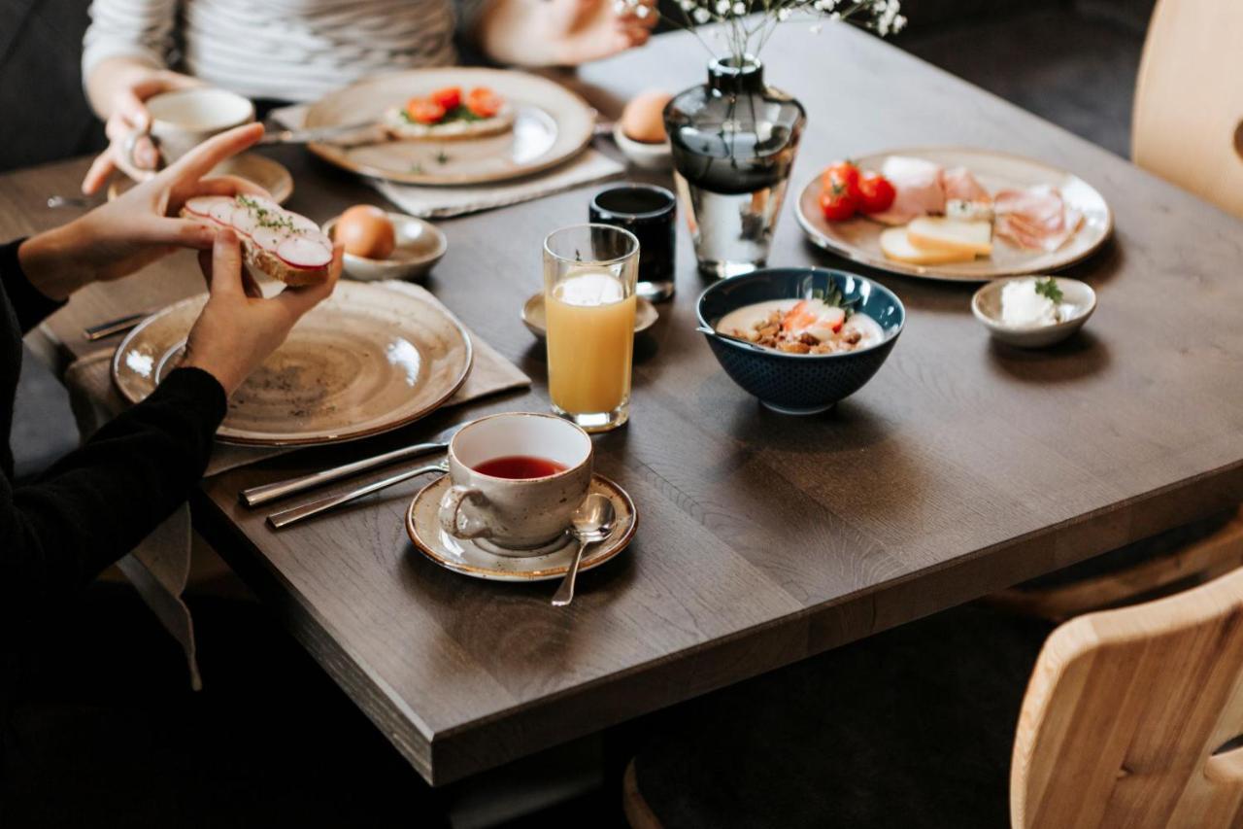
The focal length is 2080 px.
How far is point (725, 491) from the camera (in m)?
1.474
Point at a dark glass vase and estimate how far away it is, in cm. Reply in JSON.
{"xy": [732, 162], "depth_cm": 171.1}
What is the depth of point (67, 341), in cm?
165.6
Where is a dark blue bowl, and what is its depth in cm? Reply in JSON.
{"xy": [800, 367], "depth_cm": 151.3}
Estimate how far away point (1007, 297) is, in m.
1.674
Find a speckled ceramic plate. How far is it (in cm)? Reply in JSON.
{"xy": [320, 367], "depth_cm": 161.6}
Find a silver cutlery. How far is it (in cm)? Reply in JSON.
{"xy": [342, 470], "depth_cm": 148.3}
